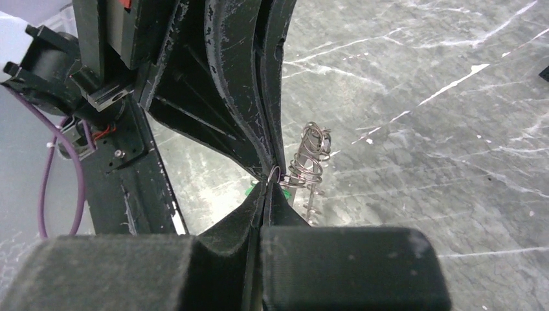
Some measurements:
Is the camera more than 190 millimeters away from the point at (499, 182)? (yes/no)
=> Yes.
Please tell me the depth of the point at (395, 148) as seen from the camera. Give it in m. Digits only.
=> 0.337
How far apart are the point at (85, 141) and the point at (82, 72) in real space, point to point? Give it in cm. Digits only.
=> 37.9
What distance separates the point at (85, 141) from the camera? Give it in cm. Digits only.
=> 42.8
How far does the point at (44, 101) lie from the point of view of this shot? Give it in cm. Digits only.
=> 32.2
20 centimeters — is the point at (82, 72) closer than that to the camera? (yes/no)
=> Yes.
